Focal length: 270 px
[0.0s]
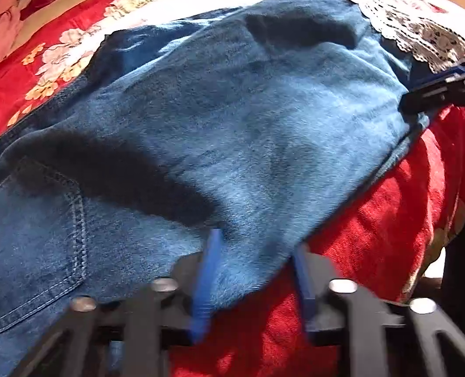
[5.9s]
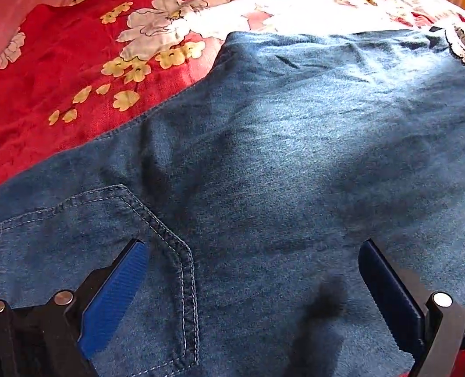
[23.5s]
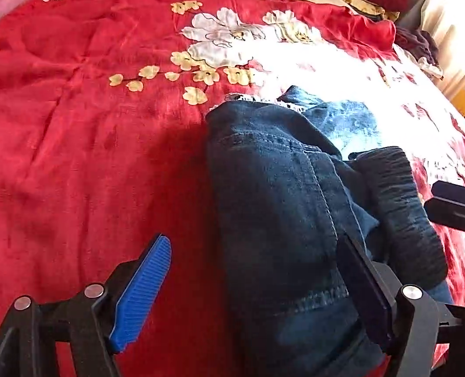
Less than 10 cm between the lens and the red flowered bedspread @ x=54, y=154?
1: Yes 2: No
2
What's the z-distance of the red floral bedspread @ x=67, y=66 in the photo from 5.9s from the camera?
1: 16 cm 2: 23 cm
2
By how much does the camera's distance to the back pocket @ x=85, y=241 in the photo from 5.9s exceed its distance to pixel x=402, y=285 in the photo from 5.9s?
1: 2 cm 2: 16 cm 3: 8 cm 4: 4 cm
4
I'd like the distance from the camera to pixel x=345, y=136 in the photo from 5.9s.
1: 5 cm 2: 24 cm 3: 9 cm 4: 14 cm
4
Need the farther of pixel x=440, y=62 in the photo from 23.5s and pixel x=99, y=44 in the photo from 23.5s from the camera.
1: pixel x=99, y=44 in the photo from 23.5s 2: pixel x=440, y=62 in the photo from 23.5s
2
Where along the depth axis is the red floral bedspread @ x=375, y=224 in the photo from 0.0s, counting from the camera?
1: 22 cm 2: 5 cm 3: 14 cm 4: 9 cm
3
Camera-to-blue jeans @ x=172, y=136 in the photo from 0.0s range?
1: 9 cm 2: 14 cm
2
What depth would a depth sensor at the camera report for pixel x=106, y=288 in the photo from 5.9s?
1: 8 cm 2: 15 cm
1
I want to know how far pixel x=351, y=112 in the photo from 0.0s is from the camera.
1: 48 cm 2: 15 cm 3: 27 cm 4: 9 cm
2
